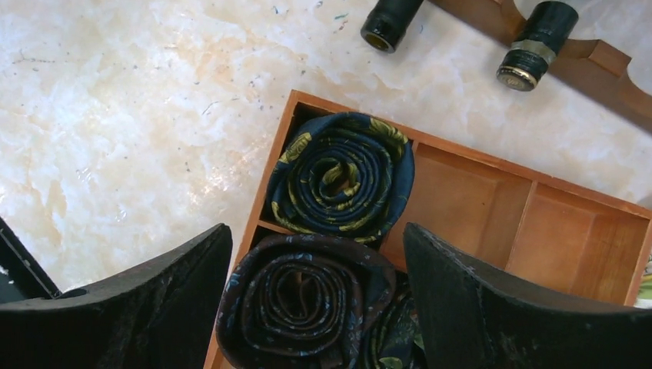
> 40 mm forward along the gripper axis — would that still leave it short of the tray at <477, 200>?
yep
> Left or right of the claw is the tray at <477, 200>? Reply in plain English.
With respect to the fingers, the tray at <477, 200> is located on the right.
